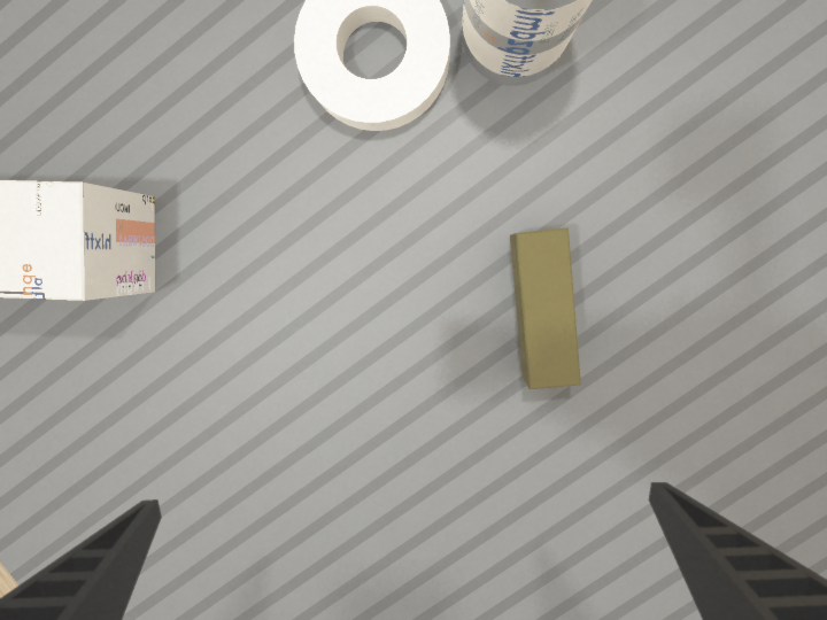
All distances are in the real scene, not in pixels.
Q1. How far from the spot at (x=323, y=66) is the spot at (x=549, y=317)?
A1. 5.9 inches

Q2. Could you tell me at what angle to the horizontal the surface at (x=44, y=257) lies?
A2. 0°

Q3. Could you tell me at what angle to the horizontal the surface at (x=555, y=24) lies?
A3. 90°

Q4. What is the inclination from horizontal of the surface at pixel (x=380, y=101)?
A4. 0°

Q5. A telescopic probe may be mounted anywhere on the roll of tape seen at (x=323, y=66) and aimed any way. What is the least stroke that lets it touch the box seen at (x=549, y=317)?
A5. 2.8 inches

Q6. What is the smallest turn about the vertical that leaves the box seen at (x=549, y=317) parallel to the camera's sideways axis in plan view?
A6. 84°

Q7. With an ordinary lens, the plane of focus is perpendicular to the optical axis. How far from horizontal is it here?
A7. 6°

